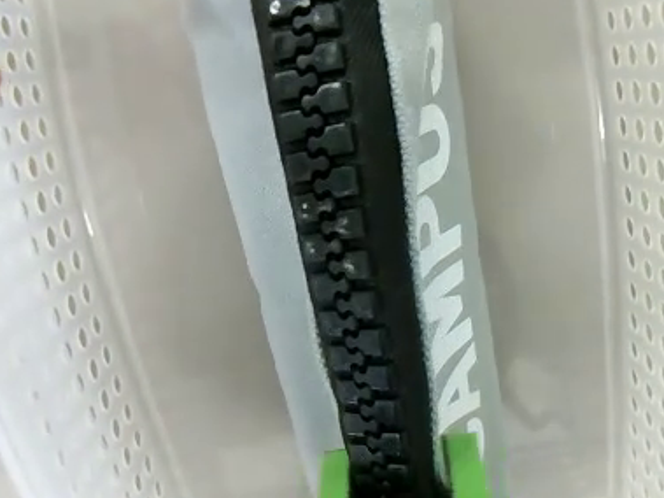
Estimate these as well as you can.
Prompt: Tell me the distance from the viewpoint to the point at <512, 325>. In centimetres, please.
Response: approximately 22.9 centimetres

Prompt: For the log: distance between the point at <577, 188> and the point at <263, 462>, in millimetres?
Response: approximately 158 millimetres

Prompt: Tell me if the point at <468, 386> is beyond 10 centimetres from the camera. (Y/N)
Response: Y

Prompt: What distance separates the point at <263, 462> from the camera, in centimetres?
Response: approximately 23.8 centimetres

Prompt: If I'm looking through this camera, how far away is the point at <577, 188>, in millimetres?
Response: approximately 217 millimetres

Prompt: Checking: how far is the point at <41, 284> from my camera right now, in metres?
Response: approximately 0.192 metres

